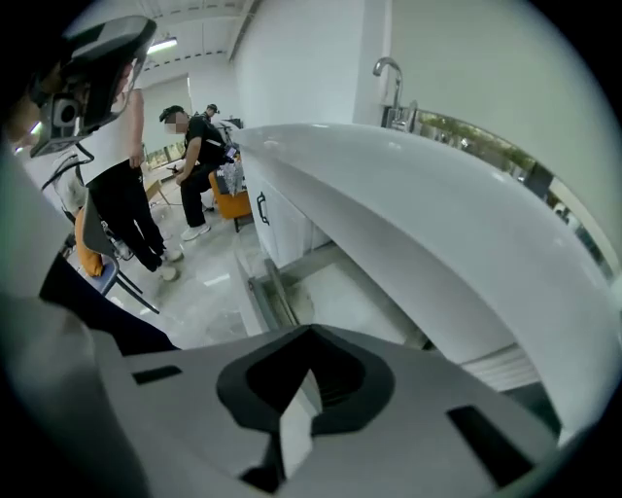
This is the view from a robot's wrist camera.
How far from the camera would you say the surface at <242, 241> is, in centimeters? 105.7 centimeters
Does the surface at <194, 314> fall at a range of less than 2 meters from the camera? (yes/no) yes
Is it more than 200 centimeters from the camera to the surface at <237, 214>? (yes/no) no
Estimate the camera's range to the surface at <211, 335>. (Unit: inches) 24.0 inches
